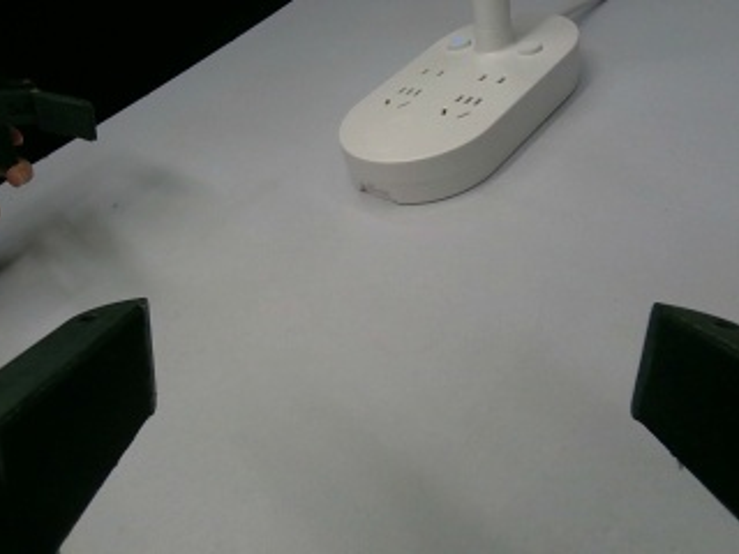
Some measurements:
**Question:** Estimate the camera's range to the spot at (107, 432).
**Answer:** 7.5 centimeters

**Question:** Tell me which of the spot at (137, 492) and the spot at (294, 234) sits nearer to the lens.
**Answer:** The spot at (137, 492)

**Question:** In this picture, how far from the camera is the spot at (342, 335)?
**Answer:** 23.6 centimeters

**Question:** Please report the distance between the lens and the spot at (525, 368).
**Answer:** 20.0 centimeters

